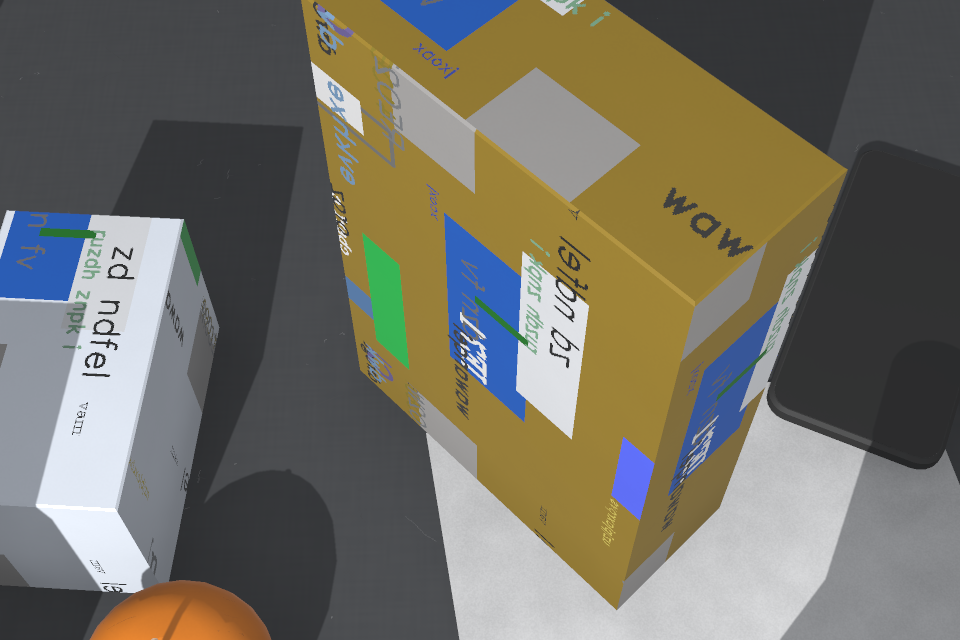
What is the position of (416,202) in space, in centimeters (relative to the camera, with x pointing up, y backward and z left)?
(3.6, -39.2, 1.9)

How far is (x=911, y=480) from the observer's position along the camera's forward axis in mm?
516

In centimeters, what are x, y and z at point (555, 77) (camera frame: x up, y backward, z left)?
(6.5, -34.6, -2.0)

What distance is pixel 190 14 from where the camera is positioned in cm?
65.6

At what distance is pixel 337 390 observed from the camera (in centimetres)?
54.1

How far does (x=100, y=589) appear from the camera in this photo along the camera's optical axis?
1.614ft

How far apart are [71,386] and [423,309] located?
0.413ft

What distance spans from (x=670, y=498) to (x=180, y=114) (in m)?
0.323

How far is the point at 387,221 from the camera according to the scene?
16.50 inches

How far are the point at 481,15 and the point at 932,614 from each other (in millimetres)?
288

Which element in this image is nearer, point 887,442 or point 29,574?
point 29,574

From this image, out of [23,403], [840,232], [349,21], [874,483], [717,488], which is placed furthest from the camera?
[840,232]

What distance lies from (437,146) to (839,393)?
0.803 ft

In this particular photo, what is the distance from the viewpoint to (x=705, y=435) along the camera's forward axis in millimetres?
407

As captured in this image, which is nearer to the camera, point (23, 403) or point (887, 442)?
point (23, 403)

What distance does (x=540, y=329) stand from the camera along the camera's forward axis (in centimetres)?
38.2

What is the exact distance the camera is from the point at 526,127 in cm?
33.7
